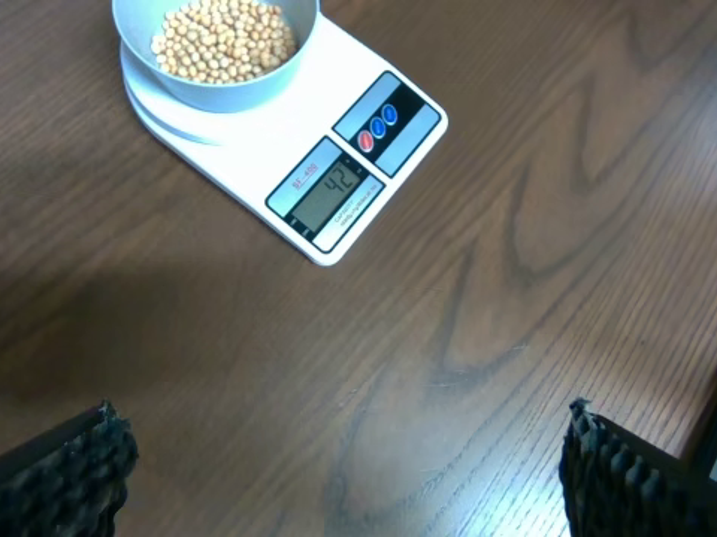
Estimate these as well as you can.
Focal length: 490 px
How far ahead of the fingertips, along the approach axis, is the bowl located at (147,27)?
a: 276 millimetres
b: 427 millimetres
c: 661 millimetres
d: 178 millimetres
a

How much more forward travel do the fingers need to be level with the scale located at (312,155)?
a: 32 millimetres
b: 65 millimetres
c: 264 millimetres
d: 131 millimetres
c

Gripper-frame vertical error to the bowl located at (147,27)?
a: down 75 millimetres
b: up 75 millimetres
b

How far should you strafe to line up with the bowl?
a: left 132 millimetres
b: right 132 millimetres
a

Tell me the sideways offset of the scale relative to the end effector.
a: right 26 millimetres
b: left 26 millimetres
b

